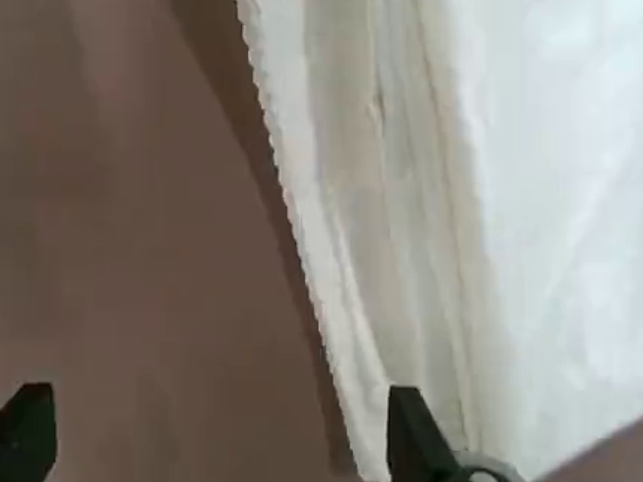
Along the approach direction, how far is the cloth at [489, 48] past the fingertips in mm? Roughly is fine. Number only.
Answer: 47
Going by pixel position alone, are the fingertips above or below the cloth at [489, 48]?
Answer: below
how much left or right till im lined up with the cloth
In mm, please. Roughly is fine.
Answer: 84 to the right
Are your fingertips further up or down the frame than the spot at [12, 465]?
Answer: up
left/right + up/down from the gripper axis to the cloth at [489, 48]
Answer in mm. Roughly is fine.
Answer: 84 to the right, 98 up
